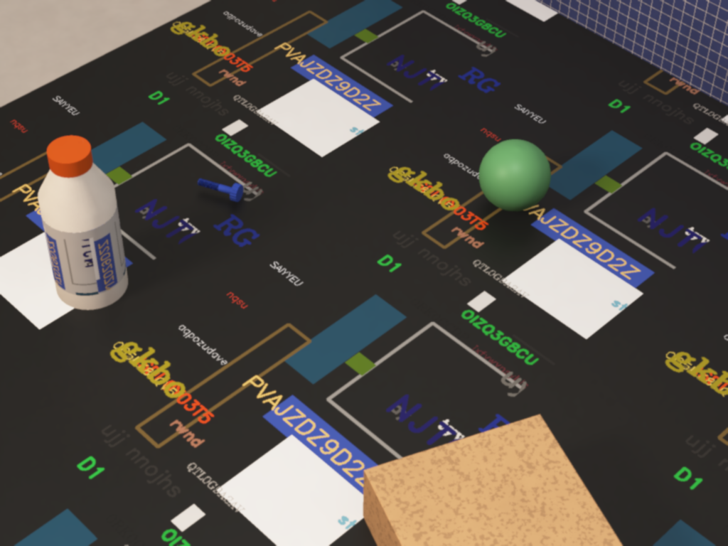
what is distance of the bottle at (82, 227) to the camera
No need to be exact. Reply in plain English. Estimated at 100 cm.
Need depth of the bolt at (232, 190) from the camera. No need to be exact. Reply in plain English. About 113 cm.
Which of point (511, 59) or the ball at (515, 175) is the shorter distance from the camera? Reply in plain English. The ball at (515, 175) is in front.
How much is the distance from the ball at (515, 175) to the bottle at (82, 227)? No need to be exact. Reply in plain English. It's about 33 cm.
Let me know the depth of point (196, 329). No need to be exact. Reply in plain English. About 104 cm from the camera.
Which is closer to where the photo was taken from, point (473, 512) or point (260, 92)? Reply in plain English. Point (473, 512) is closer to the camera.
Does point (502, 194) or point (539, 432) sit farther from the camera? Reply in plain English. Point (502, 194).
